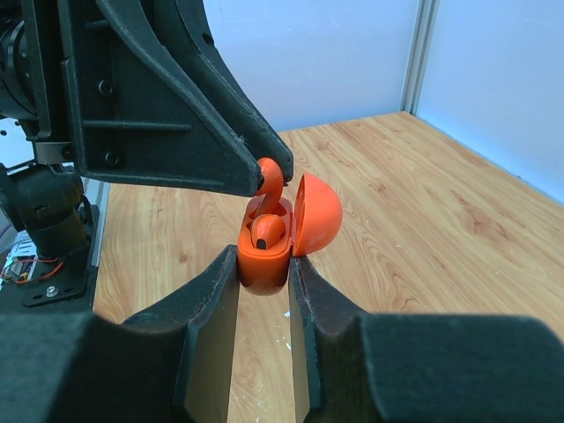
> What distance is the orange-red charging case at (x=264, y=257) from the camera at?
4.9 in
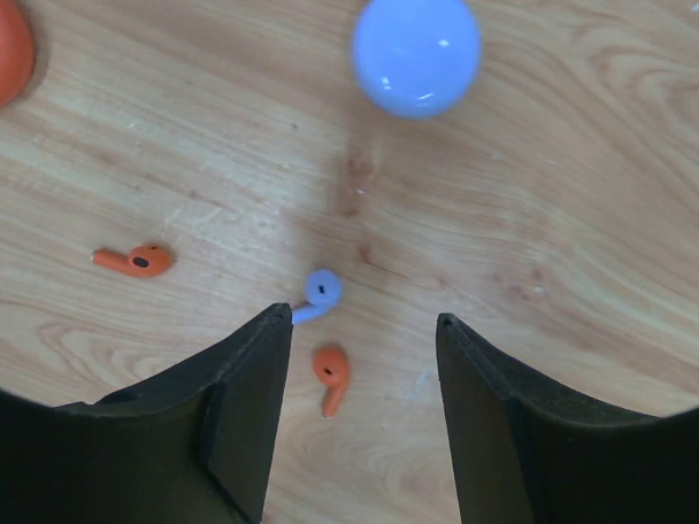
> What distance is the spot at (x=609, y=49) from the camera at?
7.2 in
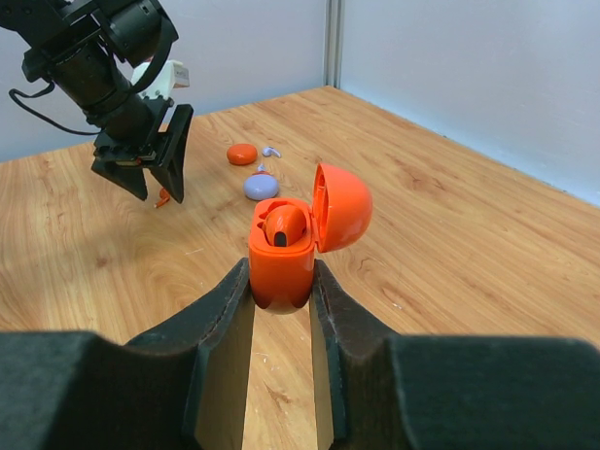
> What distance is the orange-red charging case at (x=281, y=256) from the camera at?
4.2 in
